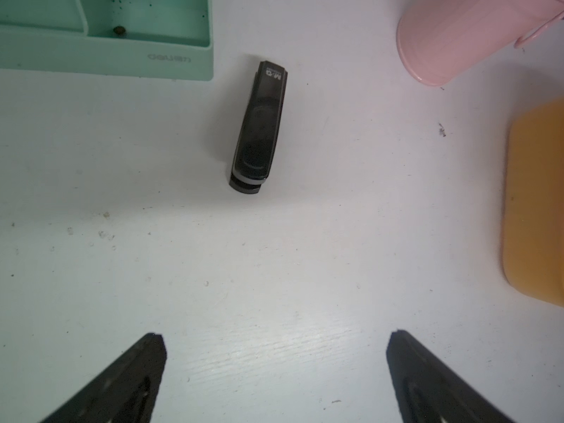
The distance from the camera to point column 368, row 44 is 10.4 in.
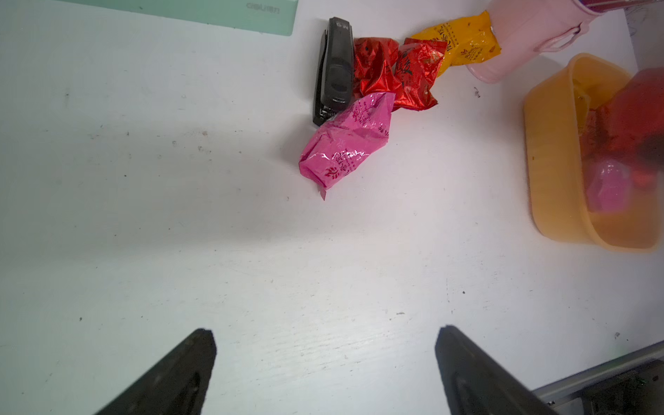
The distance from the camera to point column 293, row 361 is 8.9 in.
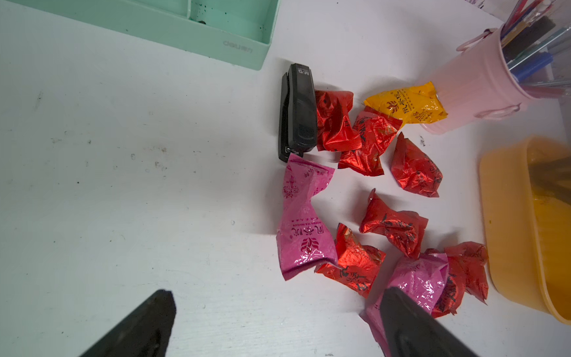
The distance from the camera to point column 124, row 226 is 7.8 in.
